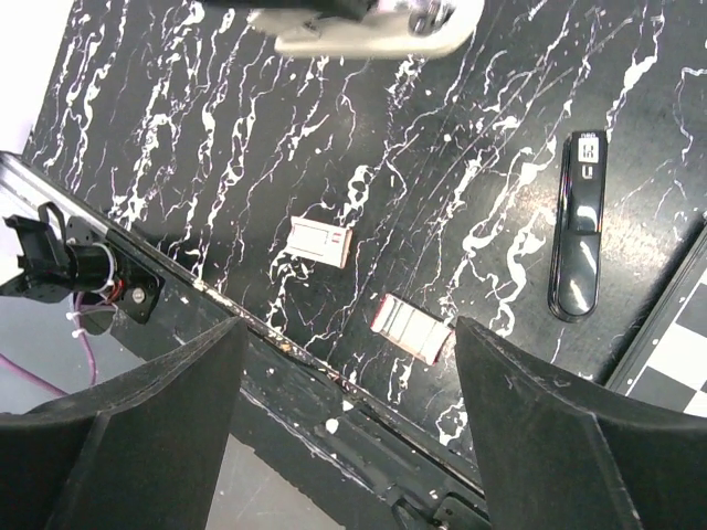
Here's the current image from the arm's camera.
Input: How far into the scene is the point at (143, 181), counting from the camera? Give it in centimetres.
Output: 56.3 centimetres
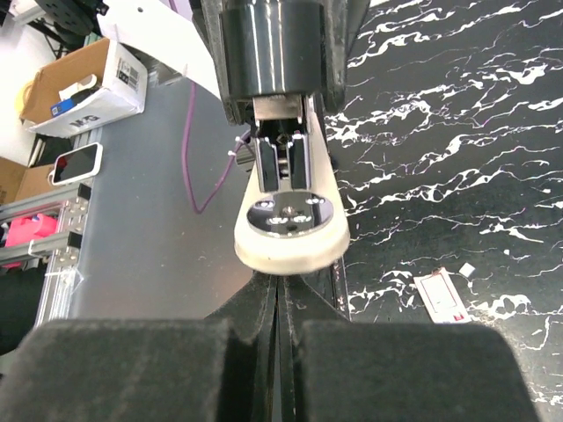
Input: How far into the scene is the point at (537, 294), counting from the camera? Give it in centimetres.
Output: 38.1 centimetres
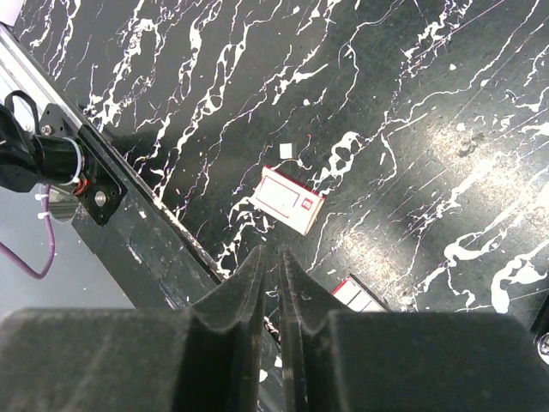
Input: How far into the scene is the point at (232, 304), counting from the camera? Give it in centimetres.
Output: 8.4 centimetres
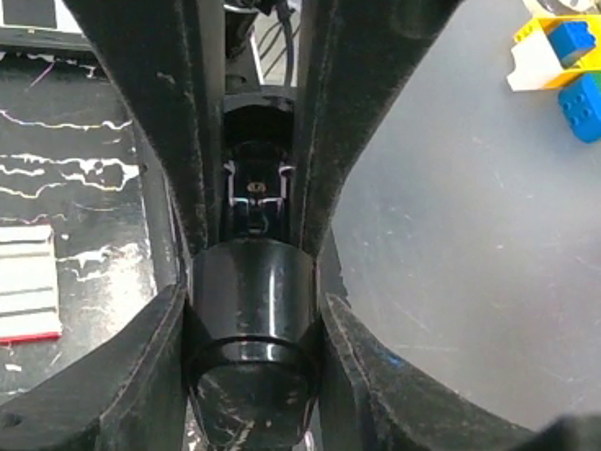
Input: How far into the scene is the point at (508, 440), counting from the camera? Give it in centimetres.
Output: 3.4 centimetres
